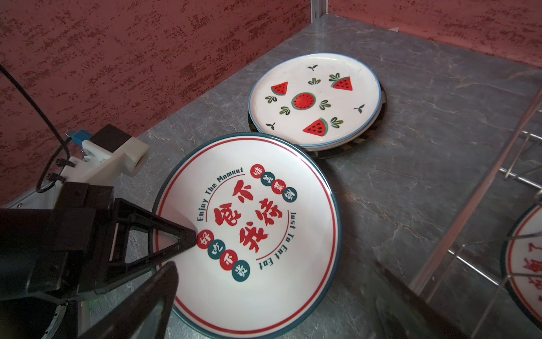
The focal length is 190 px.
**What's the camera's distance to the spot at pixel (197, 186)? Measure in millimeters.**
Approximately 236 millimetres.

**Less than 700 millimetres between the lens and the spot at pixel (318, 63)? True or false?**
True.

**Let me know the depth of the dark-rimmed plate located at (351, 147). Measure in millimeters.**
Approximately 260 millimetres.

**Tell me the distance between the spot at pixel (343, 229) and the watermelon plate located at (311, 98). Measure in millimeters.**
Approximately 202 millimetres.

**Distance of the spot at pixel (214, 13) from the lens? Measure in millimeters.**
Approximately 435 millimetres.

**Let me know the depth of the watermelon plate located at (311, 98). Measure in millimeters.**
Approximately 322 millimetres.

**what is distance of the spot at pixel (108, 54) to the camera
Measure in millimeters.**
Approximately 371 millimetres.

